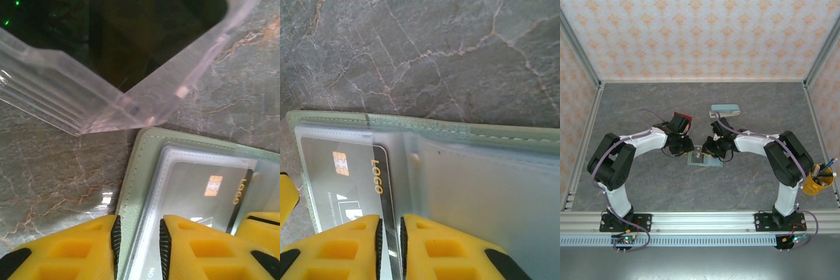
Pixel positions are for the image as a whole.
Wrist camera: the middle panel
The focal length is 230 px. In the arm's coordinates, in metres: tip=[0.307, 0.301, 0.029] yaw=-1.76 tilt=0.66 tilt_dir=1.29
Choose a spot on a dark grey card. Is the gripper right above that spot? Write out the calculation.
Dark grey card: at (348, 175)
Going straight down, the gripper lands at: (394, 221)
Error right in the image ≈ -0.026 m
Error up in the image ≈ 0.012 m
Image right, in the arm's axes = (cos(yaw), sin(yaw)) = (cos(-1.76), sin(-1.76)) = (-0.188, -0.982)
Image up, in the arm's axes = (-sin(yaw), cos(yaw)) = (0.982, -0.188)
Move = error right · image right + error up · image up = -0.026 · (-0.188, -0.982) + 0.012 · (0.982, -0.188) = (0.017, 0.023) m
Goal = tip + move = (0.307, 0.301) + (0.017, 0.023) = (0.324, 0.324) m
Length of the move = √(0.017² + 0.023²) = 0.029 m
Lined up (within 0.02 m)? 0.029 ≥ 0.02, so no
